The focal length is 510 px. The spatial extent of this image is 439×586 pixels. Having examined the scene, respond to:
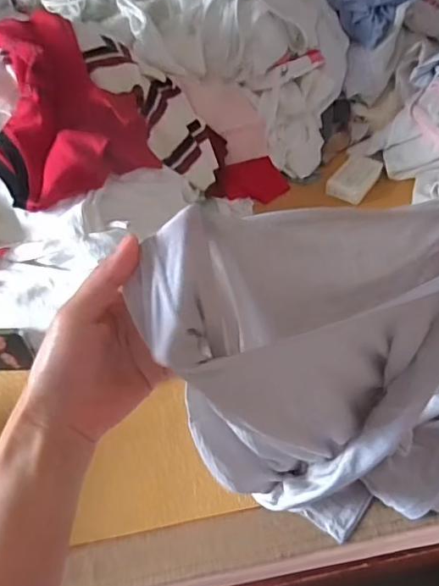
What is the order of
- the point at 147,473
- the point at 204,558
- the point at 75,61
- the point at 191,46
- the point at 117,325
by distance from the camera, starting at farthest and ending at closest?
the point at 191,46 > the point at 75,61 > the point at 147,473 > the point at 204,558 > the point at 117,325

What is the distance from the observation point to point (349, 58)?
40.23 inches

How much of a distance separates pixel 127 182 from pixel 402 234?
0.493 m

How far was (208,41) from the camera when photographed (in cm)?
92.8

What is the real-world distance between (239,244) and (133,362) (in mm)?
98

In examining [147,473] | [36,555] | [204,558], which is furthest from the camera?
[147,473]

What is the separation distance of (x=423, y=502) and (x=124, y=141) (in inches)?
24.13

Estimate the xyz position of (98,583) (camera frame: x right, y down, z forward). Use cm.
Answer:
(-12.9, 31.4, 54.0)

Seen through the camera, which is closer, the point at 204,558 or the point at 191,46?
the point at 204,558

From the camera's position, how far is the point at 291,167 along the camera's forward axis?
36.84 inches

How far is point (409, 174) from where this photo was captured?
90.9 cm

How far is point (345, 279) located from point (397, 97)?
2.546ft

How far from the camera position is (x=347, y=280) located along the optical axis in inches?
13.63

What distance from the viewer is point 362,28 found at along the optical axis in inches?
39.44

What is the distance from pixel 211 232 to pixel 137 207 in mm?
460

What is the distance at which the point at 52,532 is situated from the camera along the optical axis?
0.275 metres

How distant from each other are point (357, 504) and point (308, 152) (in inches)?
24.78

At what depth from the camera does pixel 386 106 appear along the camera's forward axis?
38.87 inches

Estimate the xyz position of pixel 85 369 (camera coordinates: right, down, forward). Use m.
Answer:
(-0.074, 0.044, 0.290)

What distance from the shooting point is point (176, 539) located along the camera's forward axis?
0.565 meters

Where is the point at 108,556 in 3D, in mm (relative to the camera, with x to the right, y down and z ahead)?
(-122, 293, 556)

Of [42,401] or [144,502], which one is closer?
[42,401]

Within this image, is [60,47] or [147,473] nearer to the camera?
[147,473]
